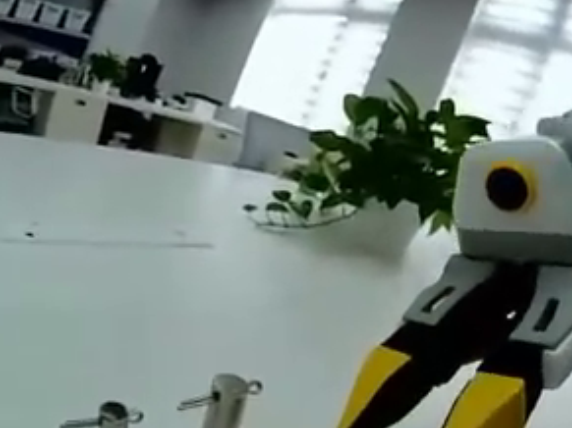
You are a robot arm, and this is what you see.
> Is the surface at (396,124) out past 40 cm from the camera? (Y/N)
Y
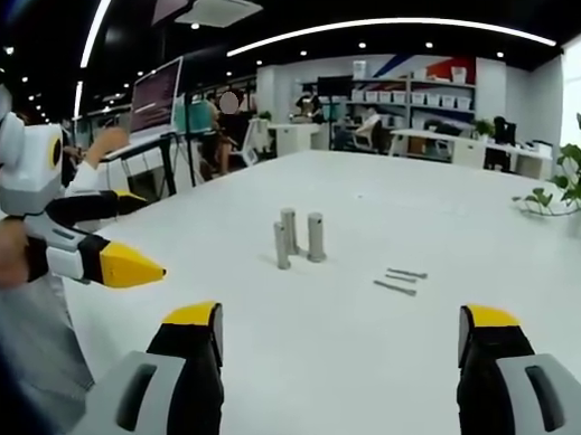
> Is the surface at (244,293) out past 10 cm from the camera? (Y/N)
Y
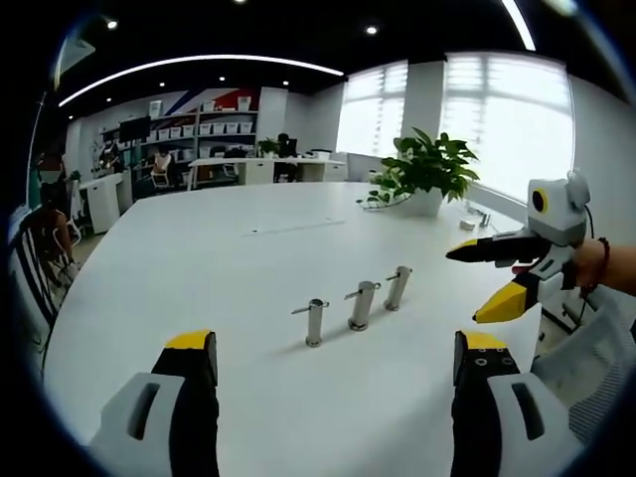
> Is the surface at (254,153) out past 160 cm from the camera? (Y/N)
Y
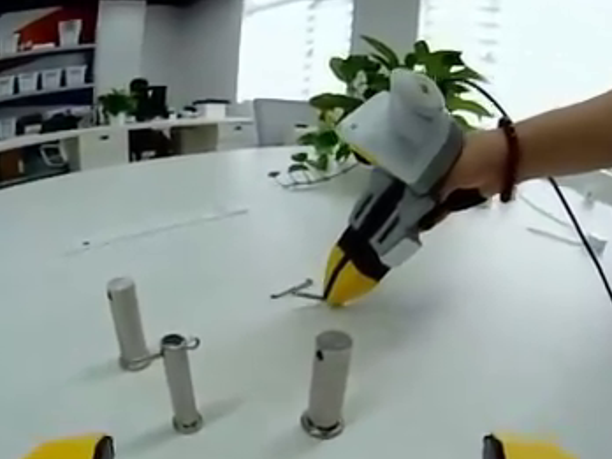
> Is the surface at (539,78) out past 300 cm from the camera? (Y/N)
N
